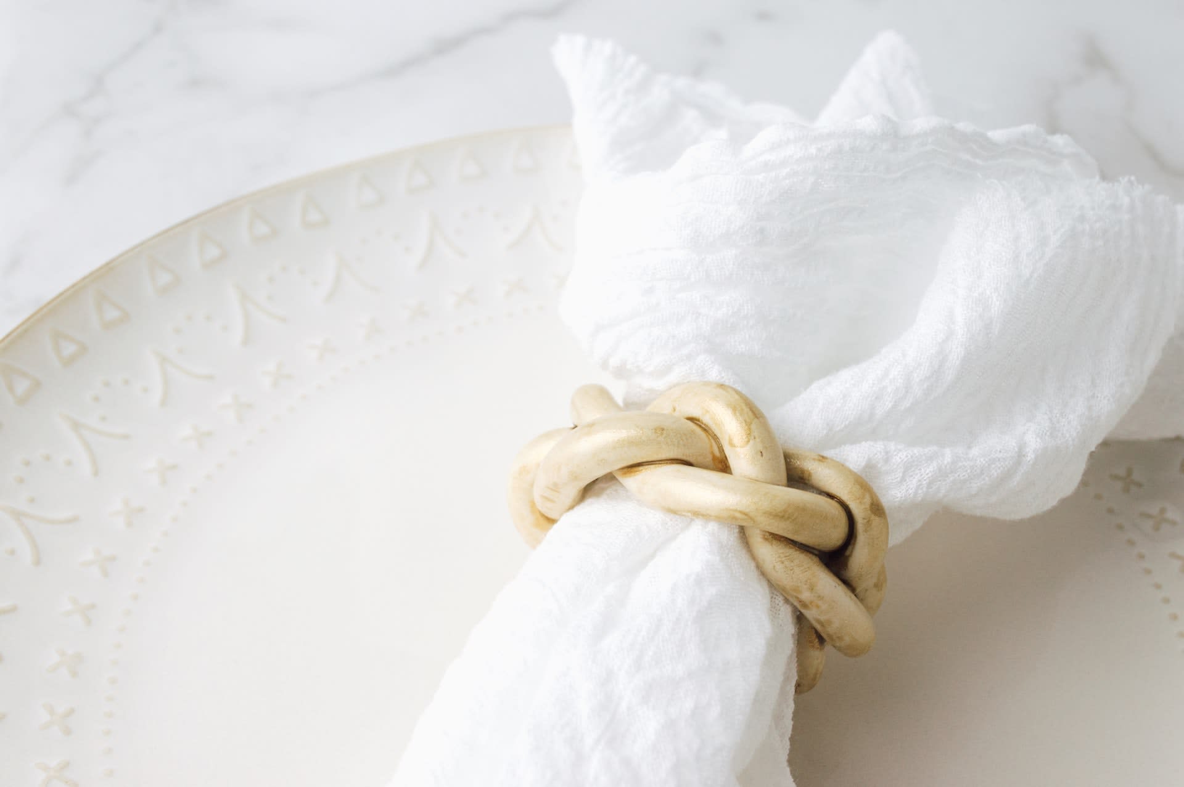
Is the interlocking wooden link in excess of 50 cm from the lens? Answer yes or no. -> No
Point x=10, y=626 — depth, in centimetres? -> 27.7 cm
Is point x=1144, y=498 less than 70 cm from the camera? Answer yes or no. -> Yes
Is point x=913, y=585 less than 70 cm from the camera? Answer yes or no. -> Yes
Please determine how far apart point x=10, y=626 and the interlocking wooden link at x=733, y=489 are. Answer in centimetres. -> 13.0 cm
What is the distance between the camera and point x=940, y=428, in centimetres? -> 26.4 cm
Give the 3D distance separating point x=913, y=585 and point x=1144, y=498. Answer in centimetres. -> 4.8 cm
